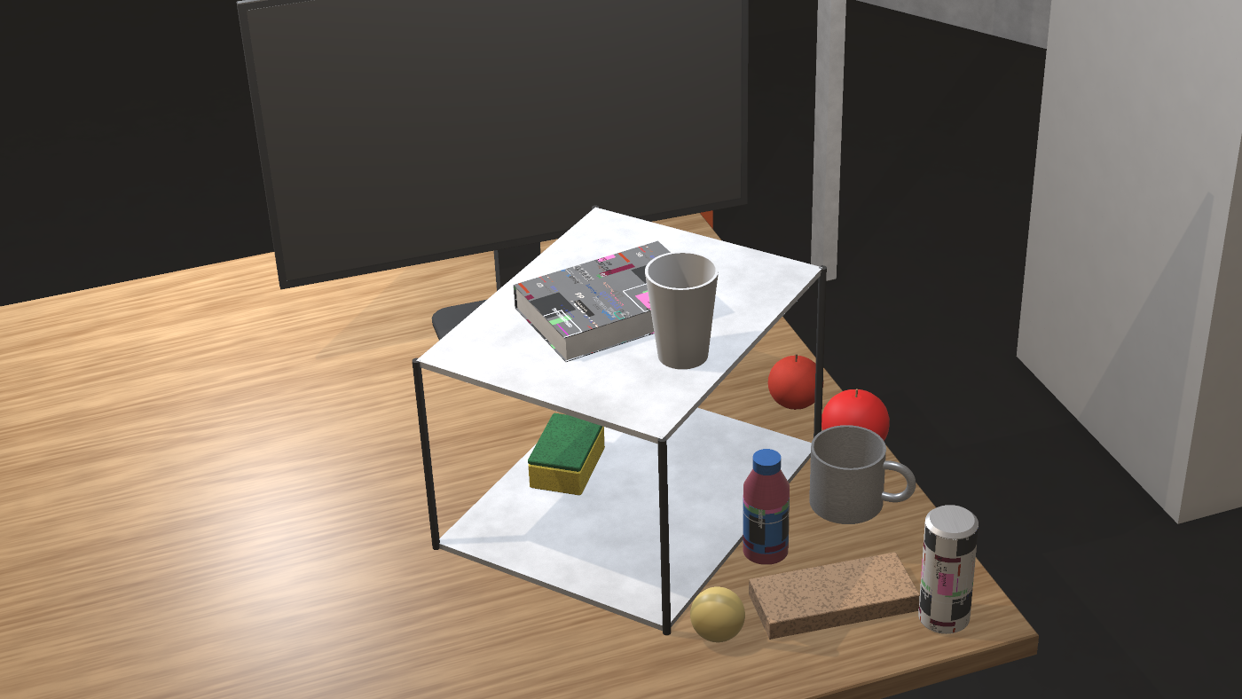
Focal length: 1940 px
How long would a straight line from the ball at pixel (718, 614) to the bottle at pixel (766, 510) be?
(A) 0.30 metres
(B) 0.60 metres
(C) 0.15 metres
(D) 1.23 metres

(C) 0.15 metres

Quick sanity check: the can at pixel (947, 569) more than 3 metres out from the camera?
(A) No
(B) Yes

(A) No

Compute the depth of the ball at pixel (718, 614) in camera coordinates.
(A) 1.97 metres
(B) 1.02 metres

(A) 1.97 metres

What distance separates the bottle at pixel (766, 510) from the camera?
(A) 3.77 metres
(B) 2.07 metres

(B) 2.07 metres

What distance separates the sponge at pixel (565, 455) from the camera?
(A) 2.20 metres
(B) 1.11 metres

(A) 2.20 metres

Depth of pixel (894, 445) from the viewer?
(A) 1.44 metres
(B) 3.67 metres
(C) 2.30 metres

(B) 3.67 metres

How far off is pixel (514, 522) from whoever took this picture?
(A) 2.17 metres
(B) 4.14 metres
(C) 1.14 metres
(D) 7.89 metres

(A) 2.17 metres

